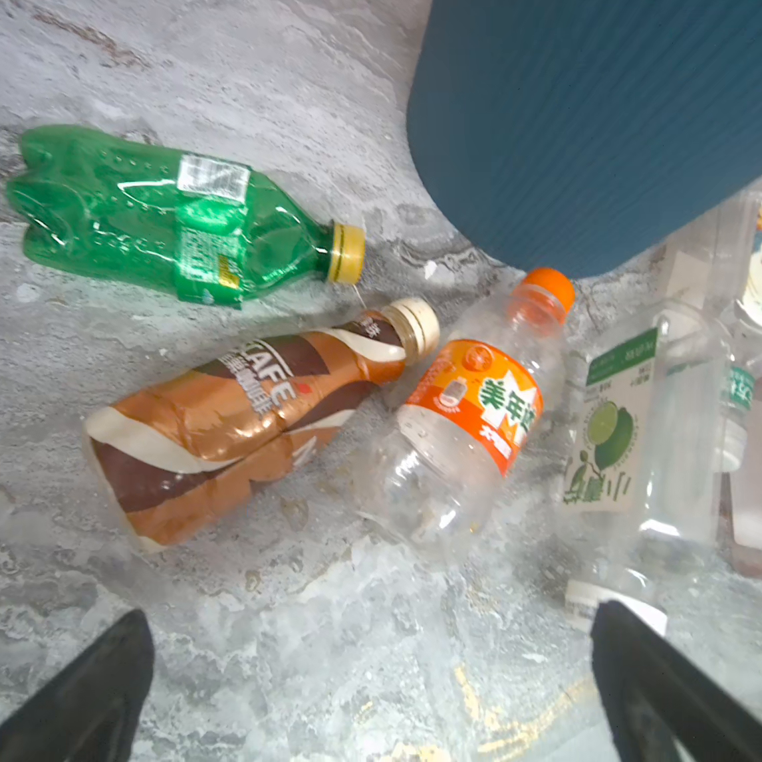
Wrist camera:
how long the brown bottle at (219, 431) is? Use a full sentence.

The true length of the brown bottle at (219, 431), not its pixel size, is 6.2 inches.

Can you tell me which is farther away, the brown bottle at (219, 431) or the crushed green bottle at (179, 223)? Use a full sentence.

Between the brown bottle at (219, 431) and the crushed green bottle at (179, 223), the greater distance from the camera belongs to the crushed green bottle.

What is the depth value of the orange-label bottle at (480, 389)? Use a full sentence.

The orange-label bottle at (480, 389) lies at roughly 7.7 inches from the camera.

